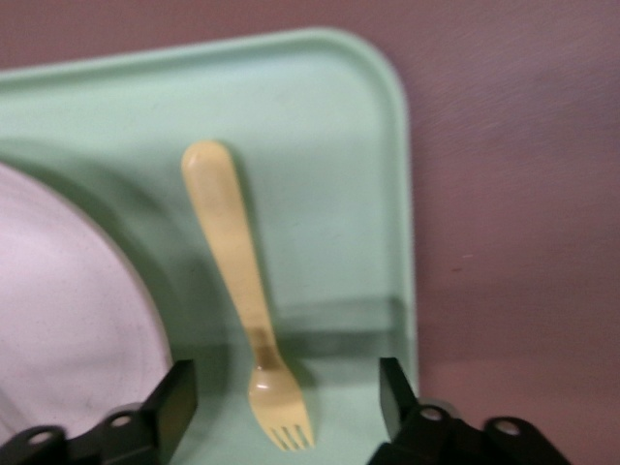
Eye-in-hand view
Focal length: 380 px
<question>Is there a fork in this image?</question>
<answer>Yes</answer>
